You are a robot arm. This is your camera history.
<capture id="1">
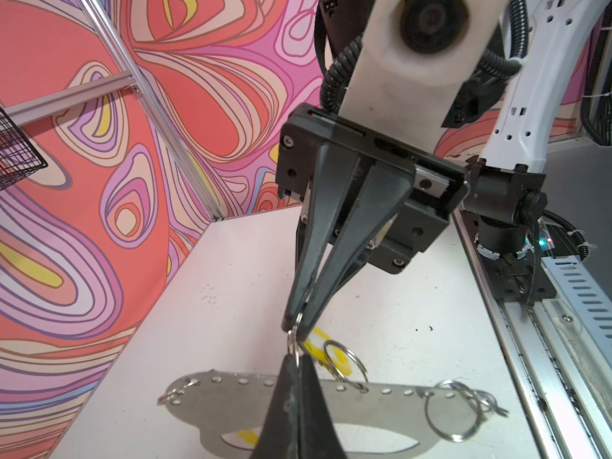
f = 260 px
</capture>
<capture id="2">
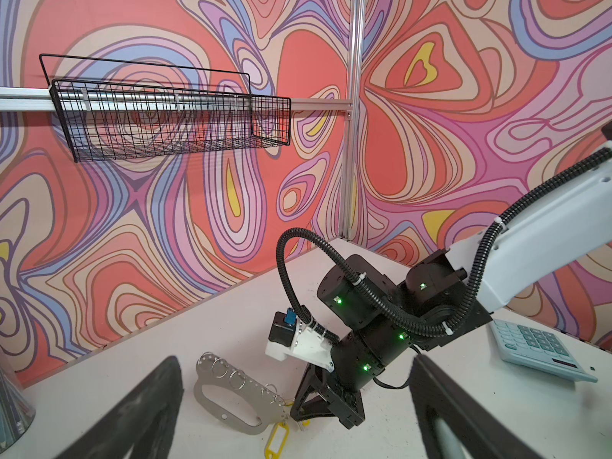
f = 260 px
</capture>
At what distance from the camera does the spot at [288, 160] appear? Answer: 79.7cm
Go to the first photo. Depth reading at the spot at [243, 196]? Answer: 89.1cm
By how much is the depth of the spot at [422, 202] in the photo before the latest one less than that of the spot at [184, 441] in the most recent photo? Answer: 23.6cm
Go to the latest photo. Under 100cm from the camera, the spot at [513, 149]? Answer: yes
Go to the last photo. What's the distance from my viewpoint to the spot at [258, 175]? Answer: 73.8cm
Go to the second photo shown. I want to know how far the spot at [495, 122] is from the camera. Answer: 63.3cm
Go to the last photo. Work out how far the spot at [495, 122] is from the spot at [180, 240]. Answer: 81.2cm
